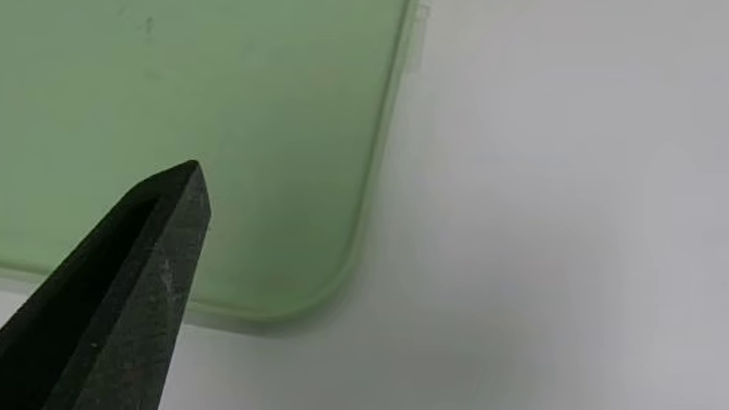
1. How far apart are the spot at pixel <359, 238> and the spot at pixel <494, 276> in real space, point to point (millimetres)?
51 mm
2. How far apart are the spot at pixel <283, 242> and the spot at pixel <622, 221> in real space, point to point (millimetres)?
125 mm
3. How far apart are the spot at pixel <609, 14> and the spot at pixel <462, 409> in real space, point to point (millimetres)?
167 mm
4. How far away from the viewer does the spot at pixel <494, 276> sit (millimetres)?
312 mm
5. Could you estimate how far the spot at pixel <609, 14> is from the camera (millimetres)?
343 mm
